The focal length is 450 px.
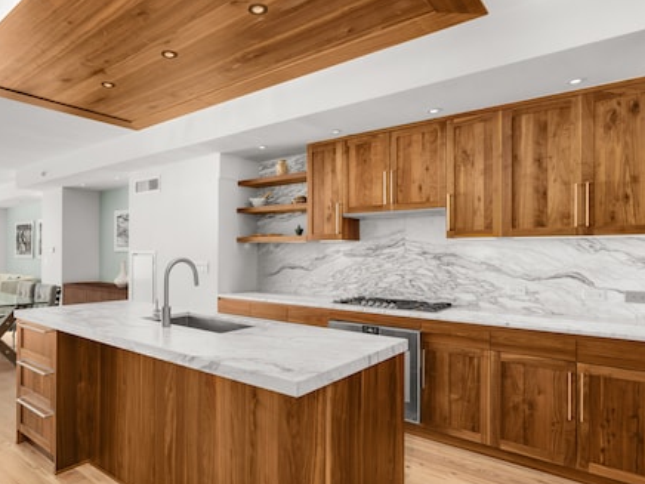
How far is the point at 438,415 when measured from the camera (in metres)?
3.13

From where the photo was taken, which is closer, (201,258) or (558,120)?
(558,120)

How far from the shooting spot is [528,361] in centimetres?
283

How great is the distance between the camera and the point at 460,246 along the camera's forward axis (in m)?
3.68

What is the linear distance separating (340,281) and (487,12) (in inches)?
99.7

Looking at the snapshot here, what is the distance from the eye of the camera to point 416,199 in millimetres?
3525

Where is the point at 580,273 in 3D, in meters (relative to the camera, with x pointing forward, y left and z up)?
(3.25, -1.71, -0.21)

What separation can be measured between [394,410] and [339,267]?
95.0 inches

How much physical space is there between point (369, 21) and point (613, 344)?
211cm

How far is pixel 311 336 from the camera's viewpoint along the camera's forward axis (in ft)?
6.72

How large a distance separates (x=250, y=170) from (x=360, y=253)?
1.56m

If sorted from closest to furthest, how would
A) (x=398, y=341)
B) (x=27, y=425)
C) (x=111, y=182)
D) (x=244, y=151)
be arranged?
(x=398, y=341) < (x=27, y=425) < (x=244, y=151) < (x=111, y=182)

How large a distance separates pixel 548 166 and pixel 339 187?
1543 mm

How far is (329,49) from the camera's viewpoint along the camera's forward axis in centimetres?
248

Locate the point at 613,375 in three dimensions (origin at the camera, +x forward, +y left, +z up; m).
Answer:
(2.59, -1.53, -0.71)

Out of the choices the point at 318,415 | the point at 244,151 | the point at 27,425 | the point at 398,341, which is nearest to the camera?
the point at 318,415

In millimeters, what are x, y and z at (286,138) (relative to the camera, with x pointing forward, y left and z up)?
(3940, 335, 909)

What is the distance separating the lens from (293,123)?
3.50 meters

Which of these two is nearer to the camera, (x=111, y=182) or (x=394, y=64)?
(x=394, y=64)

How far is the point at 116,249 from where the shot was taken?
675 cm

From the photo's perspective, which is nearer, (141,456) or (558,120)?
(141,456)

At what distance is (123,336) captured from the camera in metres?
1.93

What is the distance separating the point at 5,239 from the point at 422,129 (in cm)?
1049
